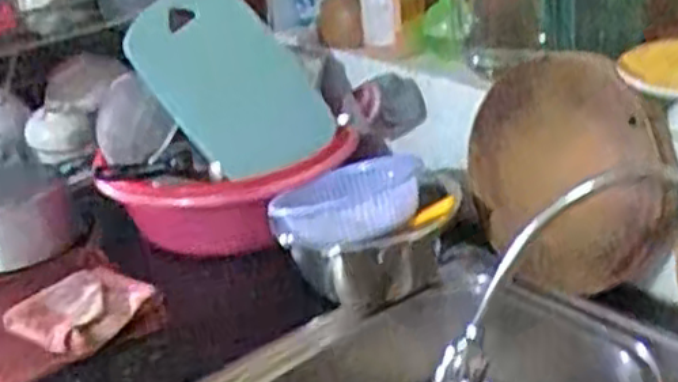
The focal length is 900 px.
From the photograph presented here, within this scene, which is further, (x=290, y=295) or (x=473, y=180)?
(x=290, y=295)

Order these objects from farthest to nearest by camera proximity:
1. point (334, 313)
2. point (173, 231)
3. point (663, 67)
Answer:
1. point (173, 231)
2. point (334, 313)
3. point (663, 67)

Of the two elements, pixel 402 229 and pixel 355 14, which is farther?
pixel 355 14

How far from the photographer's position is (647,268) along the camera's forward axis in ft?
3.181

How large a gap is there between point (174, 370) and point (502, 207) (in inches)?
17.37

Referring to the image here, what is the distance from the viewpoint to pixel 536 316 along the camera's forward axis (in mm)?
1045

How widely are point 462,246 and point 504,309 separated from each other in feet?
0.370

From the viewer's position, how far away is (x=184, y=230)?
1.217 meters

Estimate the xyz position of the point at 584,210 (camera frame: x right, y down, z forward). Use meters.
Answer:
(0.259, 0.020, 0.937)

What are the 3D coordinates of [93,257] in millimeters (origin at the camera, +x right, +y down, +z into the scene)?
(-345, 94, 1276)

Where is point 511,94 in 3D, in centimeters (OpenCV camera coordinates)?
(19.6, -10.9, 101.6)

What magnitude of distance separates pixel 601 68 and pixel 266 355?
1.564 feet

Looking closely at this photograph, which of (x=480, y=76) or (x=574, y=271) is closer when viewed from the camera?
(x=574, y=271)

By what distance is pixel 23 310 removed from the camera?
3.773ft

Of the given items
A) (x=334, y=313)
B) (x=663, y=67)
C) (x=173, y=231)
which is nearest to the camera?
(x=663, y=67)

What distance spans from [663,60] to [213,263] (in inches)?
25.28

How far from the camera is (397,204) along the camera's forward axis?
101.4cm

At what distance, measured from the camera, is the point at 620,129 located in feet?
3.078

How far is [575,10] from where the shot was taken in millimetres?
990

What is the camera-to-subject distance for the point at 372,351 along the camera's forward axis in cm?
108.5

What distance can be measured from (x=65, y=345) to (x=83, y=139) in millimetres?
489

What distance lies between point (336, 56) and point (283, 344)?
0.470 meters

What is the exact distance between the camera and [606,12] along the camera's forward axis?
1.000 m
